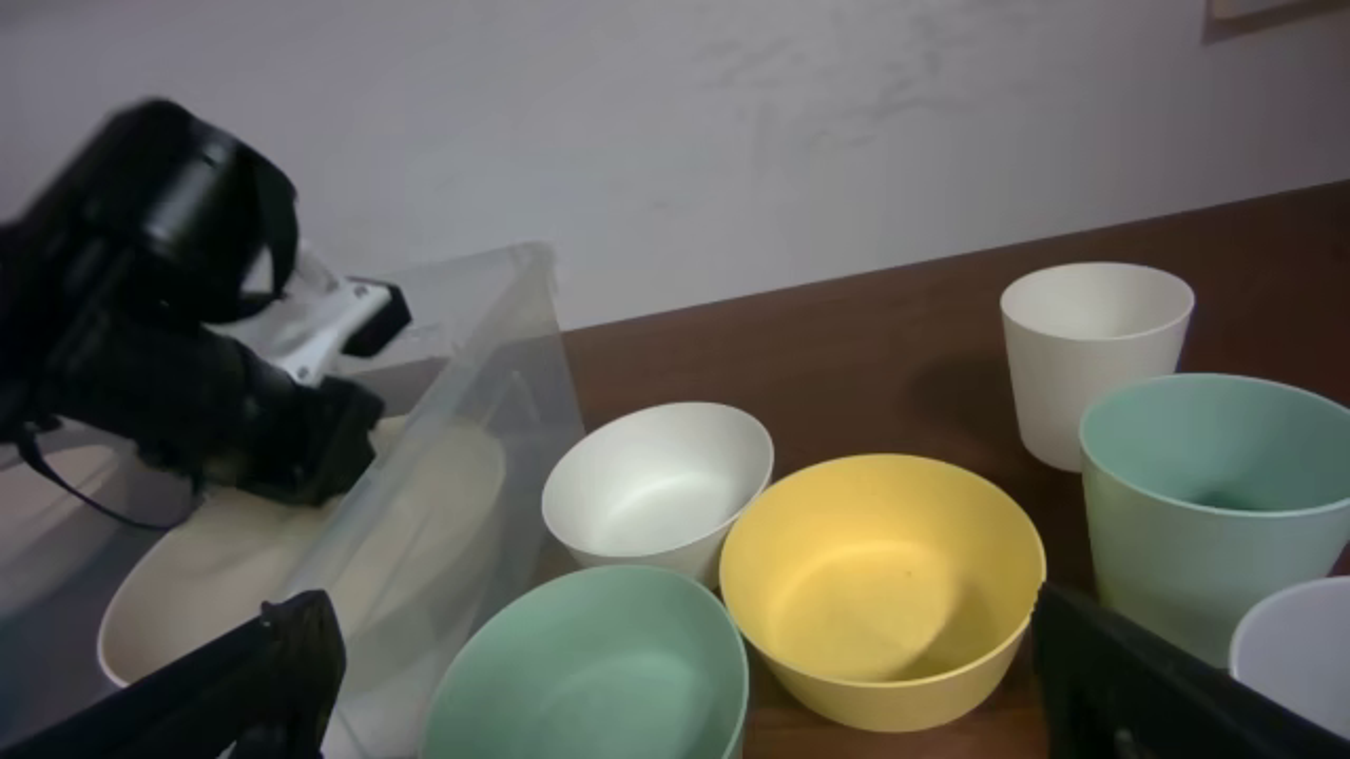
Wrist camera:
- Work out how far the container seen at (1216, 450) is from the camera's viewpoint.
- 0.255 metres.
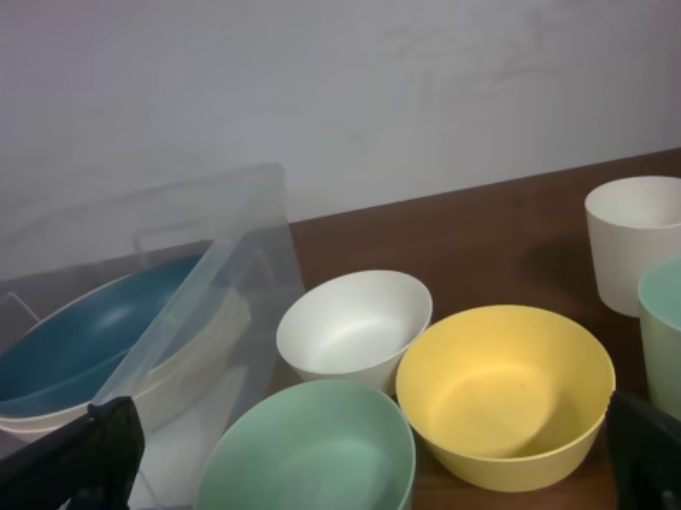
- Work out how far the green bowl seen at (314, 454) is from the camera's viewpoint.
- 0.296 metres.
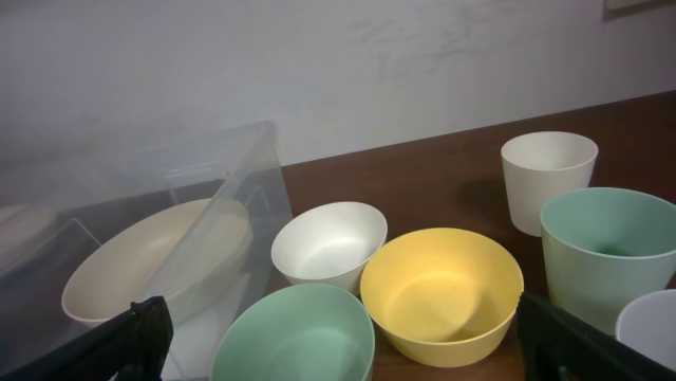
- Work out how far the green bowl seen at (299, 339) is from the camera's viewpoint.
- 0.296 metres.
